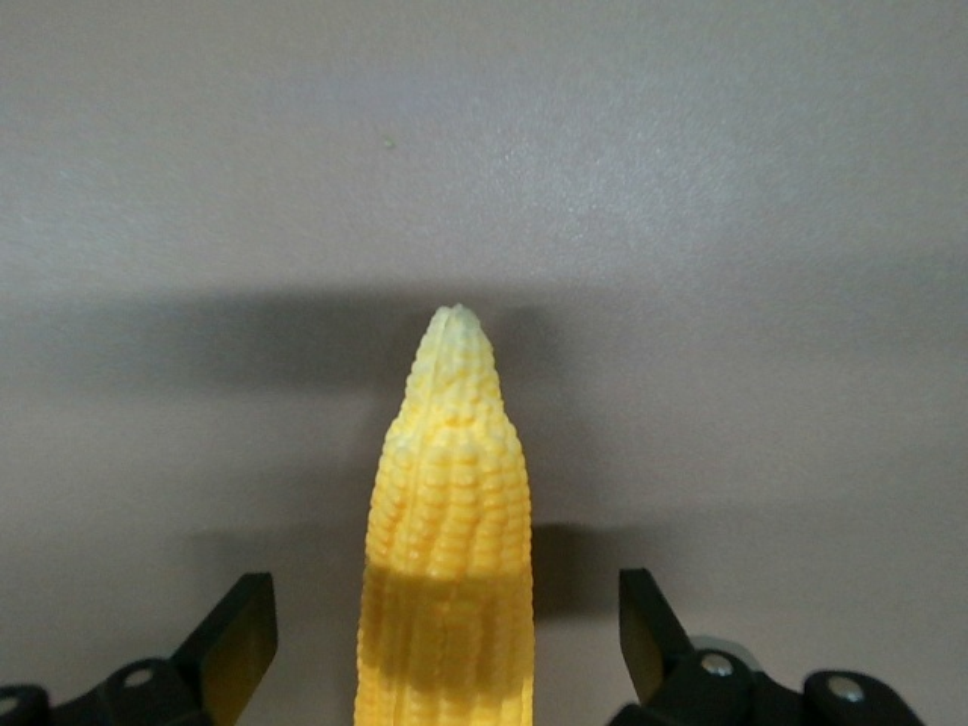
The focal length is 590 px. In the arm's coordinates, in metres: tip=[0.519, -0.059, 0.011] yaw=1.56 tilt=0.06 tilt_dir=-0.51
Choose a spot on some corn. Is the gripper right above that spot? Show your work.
Corn: at (449, 499)
Spot straight below the gripper: (449, 578)
Gap right in the image ≈ 0.004 m
Gap up in the image ≈ 0.034 m
Image right, in the arm's axes = (cos(yaw), sin(yaw)) = (cos(1.56), sin(1.56)) = (0.011, 1.000)
Image up, in the arm's axes = (-sin(yaw), cos(yaw)) = (-1.000, 0.011)
Move = gap right × image right + gap up × image up = 0.004 × (0.011, 1.000) + 0.034 × (-1.000, 0.011) = (-0.034, 0.004) m
Goal = tip + move = (0.519, -0.059) + (-0.034, 0.004) = (0.485, -0.055) m
Length of the move = √((-0.034)² + 0.004²) = 0.034 m
Lined up (within 0.02 m)? 0.034 ≥ 0.02, so no
